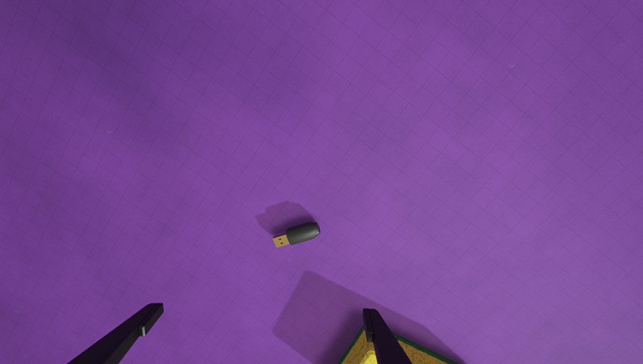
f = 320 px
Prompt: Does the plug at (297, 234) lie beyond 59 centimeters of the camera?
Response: nope

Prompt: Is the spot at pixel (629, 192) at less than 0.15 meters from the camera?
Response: nope

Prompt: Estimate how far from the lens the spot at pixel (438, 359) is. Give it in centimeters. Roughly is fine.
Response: 27 centimeters

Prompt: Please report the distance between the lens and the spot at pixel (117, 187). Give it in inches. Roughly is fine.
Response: 10 inches

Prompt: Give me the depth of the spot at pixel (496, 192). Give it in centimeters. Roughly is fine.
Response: 23 centimeters

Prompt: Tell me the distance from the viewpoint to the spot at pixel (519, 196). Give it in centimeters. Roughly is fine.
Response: 23 centimeters

